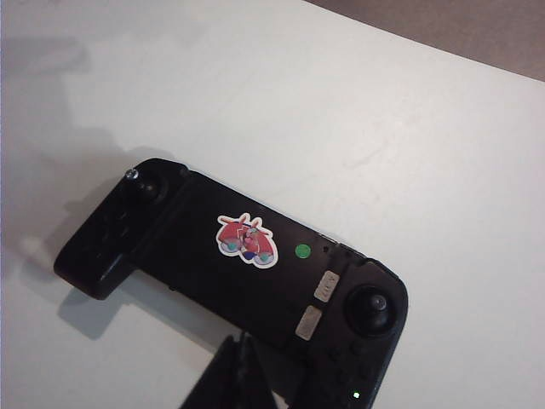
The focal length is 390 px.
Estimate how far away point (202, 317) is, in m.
0.273
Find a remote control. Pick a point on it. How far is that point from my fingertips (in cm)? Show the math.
Where the fingertips would meet: at (241, 354), depth: about 9.6 cm
Remote control: at (239, 265), depth: about 25.4 cm
Ahead = object depth - fingertip depth = 25.4 - 9.6 = 15.8 cm
Right of the fingertips: about -1.6 cm
Down from the fingertips: about 0.4 cm
Total distance = sqrt(ahead^2 + right^2 + down^2) = sqrt(15.8^2 + (-1.6)^2 + 0.4^2) = 15.9 cm
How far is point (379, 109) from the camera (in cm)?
31.9
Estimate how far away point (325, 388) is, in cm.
21.0
